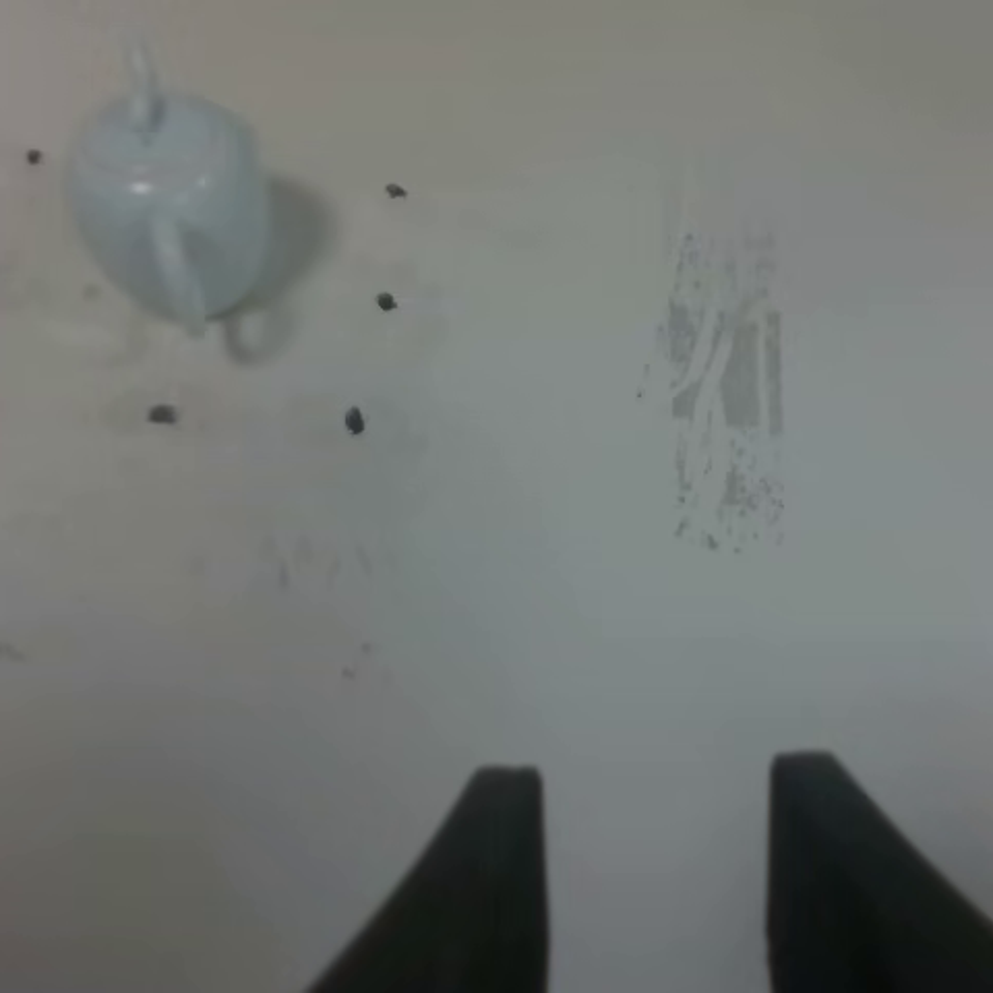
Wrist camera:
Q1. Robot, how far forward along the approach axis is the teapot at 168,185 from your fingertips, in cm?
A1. around 35.6 cm

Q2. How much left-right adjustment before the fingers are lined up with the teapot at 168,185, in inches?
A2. left by 6.1 in

